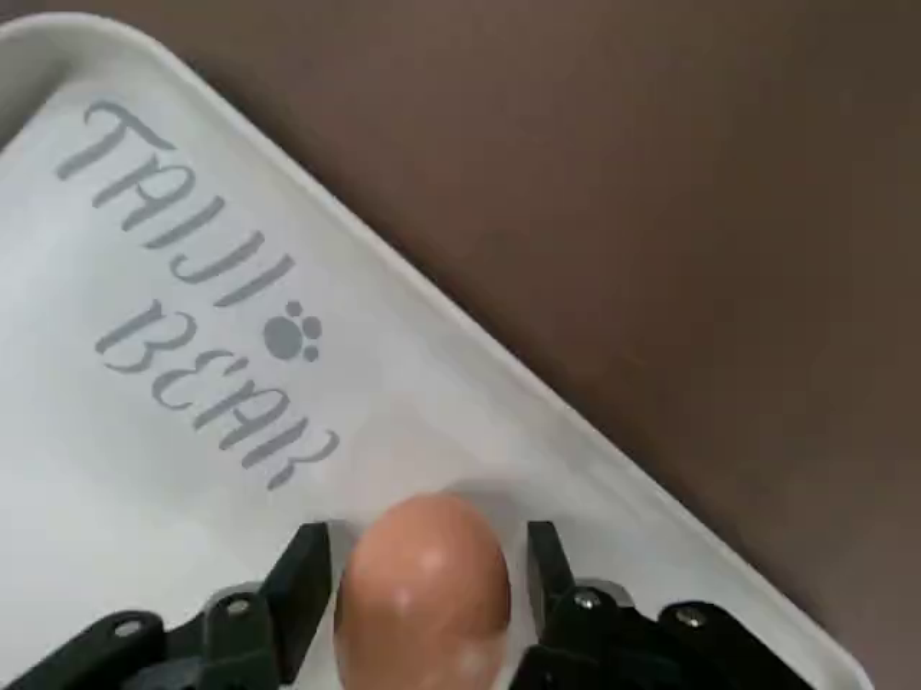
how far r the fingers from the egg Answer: 0.030 m
